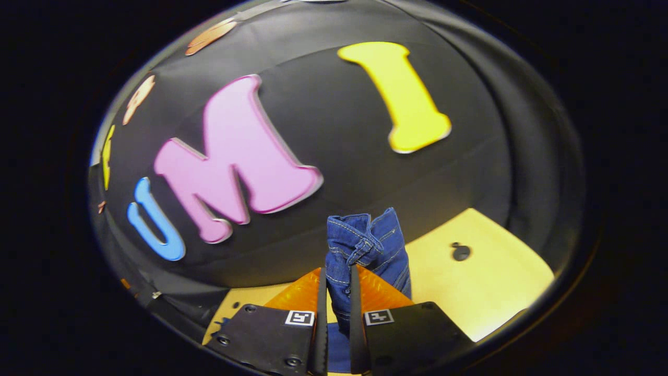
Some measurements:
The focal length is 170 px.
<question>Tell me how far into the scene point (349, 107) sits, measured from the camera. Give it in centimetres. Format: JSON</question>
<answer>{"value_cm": 26.0}</answer>
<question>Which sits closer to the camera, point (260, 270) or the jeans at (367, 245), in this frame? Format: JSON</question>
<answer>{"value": "jeans at (367, 245)"}</answer>
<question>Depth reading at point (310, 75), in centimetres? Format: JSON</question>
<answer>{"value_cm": 22.9}</answer>
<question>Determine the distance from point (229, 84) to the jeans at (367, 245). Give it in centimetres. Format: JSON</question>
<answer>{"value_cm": 39.0}</answer>
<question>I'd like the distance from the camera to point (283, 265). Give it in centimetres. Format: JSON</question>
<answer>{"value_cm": 41.9}</answer>
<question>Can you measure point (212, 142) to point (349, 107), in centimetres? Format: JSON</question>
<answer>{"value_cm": 28.4}</answer>
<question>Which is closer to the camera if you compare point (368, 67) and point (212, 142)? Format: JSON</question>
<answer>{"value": "point (368, 67)"}</answer>
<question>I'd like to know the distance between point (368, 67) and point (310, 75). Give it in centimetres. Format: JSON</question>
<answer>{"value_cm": 11.0}</answer>
